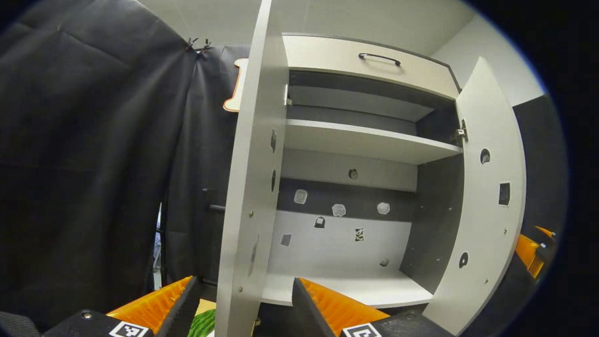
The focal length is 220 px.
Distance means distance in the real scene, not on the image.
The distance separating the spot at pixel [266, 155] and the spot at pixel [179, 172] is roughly 61.9 centimeters.
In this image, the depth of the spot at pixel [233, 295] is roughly 15.1 centimeters.
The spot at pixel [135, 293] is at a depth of 47.0 centimeters.
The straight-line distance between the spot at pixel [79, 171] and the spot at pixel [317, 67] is 69.8 centimeters.
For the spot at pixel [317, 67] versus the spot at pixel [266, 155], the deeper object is the spot at pixel [317, 67].
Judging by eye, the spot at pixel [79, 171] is 32.6 centimeters from the camera.
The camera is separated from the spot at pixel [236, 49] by 78.5 centimeters.
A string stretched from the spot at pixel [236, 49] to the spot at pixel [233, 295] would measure 100.1 centimeters.
